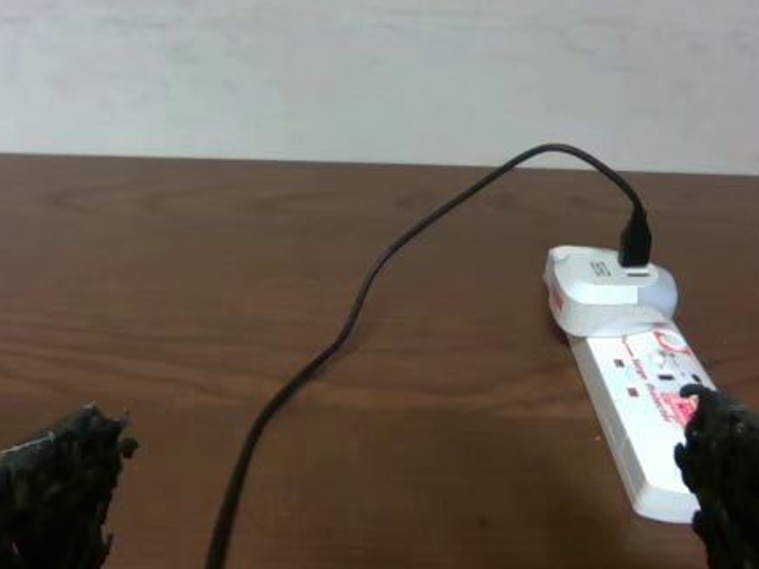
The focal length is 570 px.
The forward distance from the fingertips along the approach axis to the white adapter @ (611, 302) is 22.1 centimetres.
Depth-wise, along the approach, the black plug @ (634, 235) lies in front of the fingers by 24.2 centimetres.
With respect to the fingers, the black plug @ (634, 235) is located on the right.
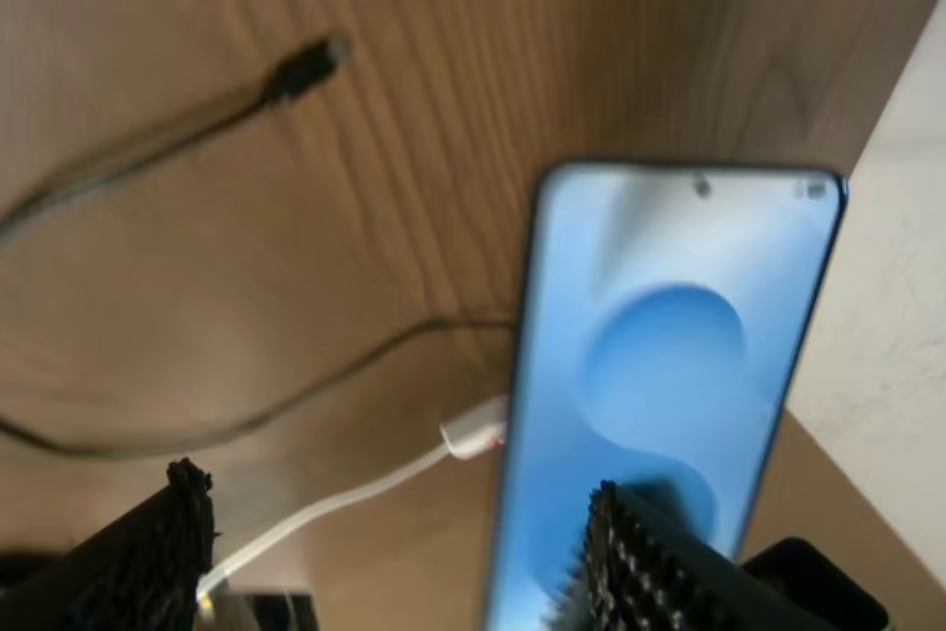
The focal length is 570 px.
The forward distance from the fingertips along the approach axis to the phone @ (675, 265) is 5.1 centimetres.
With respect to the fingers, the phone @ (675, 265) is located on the right.
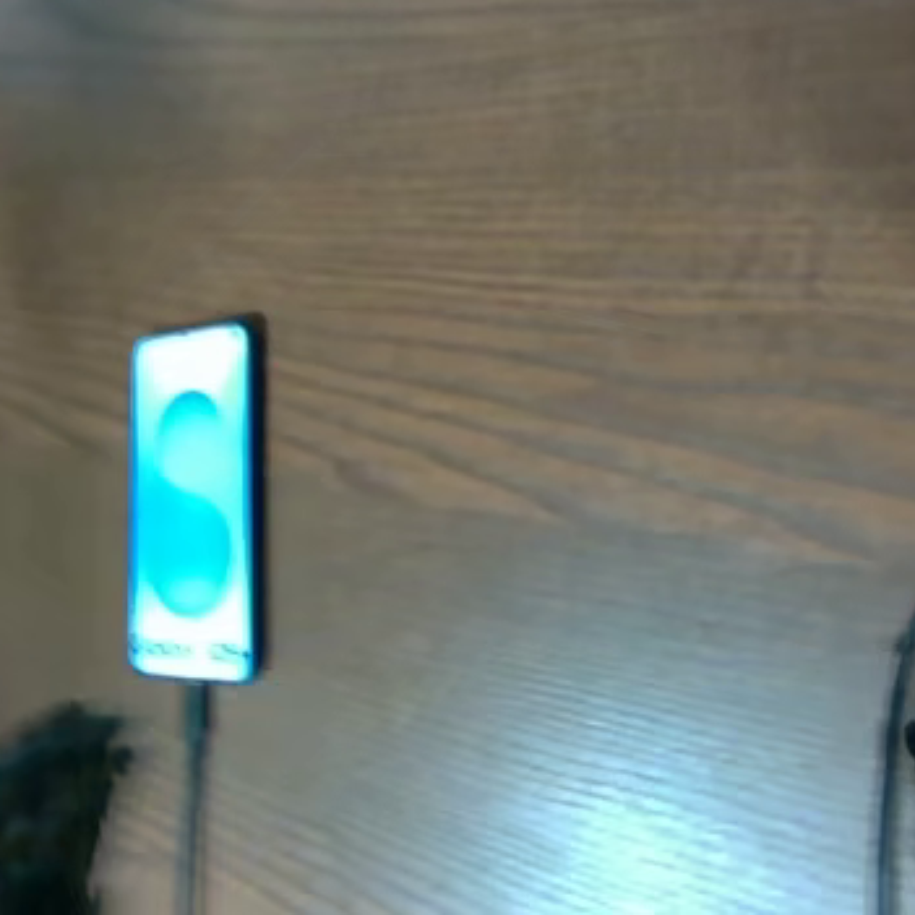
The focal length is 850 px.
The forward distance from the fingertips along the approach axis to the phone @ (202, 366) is 29.2 centimetres.
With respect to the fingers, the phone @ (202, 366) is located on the left.
